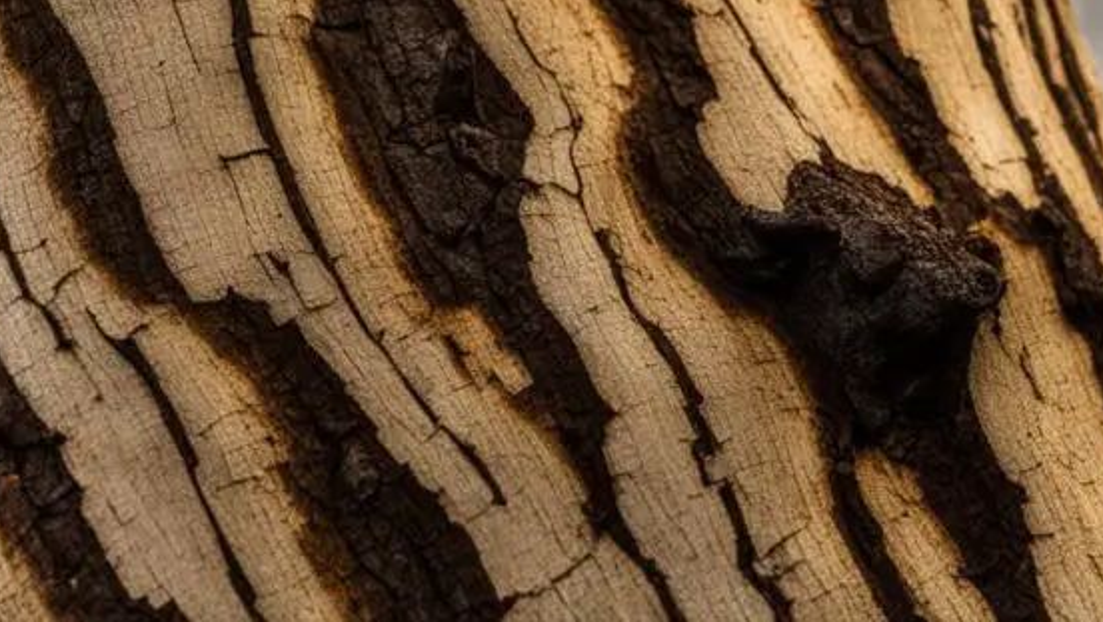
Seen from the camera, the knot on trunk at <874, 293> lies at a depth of 801 mm.
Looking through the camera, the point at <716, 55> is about 809 mm away.
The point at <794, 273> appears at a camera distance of 803 mm.
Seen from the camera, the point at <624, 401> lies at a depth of 799 mm.
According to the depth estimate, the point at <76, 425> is 797 mm from the camera.
